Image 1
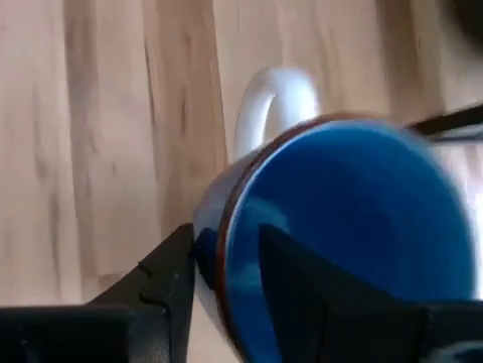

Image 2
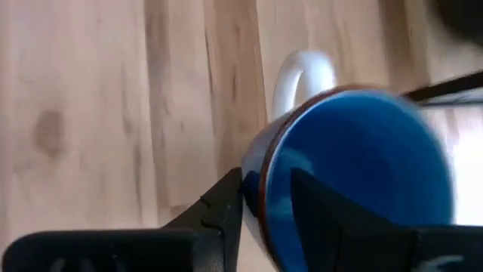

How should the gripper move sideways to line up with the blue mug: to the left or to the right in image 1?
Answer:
Right
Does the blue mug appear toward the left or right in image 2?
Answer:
Right
